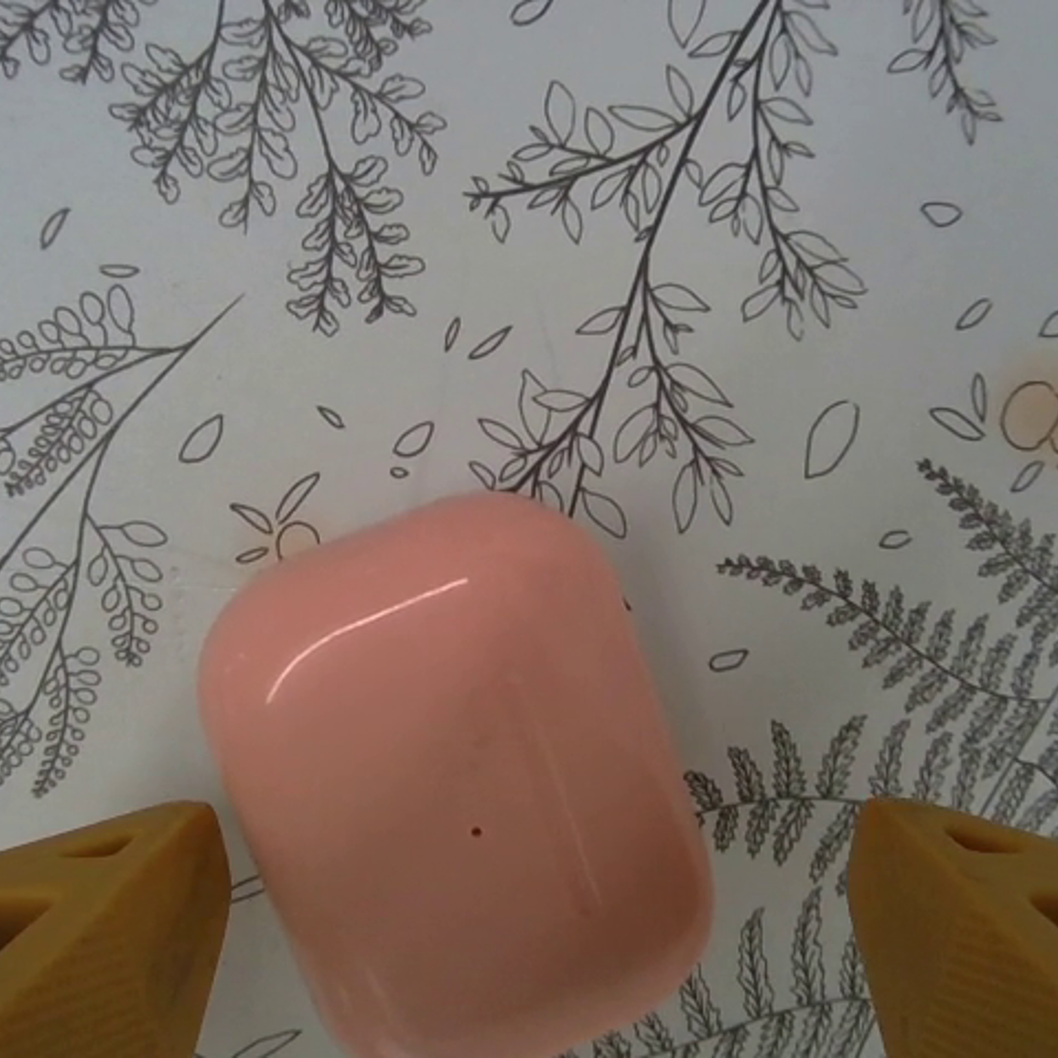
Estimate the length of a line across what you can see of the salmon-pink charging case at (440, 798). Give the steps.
True size: about 4.3 cm
Edges: (259, 864), (662, 719)
Size in the image = sqrt((662 - 259)^2 + (864 - 719)^2) = 428 px
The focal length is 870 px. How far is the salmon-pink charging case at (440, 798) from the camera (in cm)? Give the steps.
Depth = focal length * true size / size in the image = 870 * 4.3 / 428 = 8.7 cm
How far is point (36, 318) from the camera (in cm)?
9.4
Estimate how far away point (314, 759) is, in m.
0.085
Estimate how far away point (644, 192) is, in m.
0.101
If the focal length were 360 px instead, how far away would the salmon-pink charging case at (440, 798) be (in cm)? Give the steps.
Depth = focal length * true size / size in the image = 360 * 4.3 / 428 = 3.6 cm
